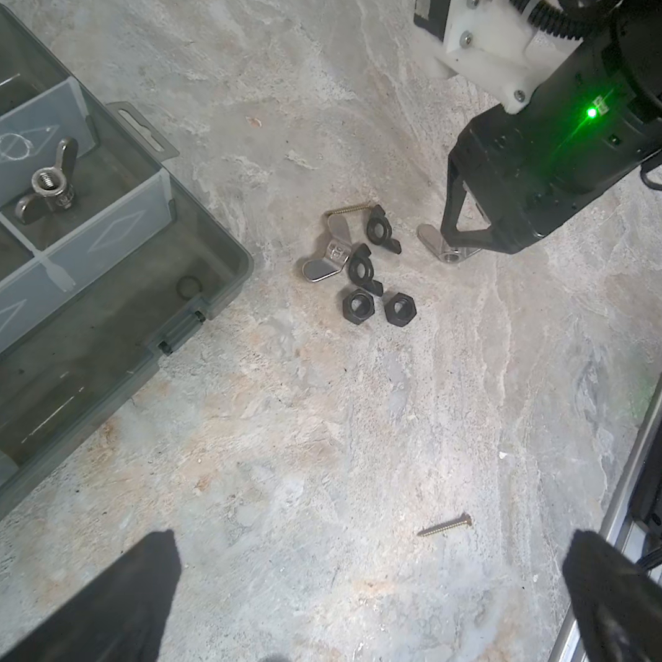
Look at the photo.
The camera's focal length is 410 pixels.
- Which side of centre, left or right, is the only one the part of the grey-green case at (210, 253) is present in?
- left
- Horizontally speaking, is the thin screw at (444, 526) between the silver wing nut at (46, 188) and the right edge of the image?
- yes
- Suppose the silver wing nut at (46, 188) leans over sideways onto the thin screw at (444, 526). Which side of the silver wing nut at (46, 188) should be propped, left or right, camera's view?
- right
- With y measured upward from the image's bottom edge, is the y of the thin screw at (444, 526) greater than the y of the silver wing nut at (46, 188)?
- no
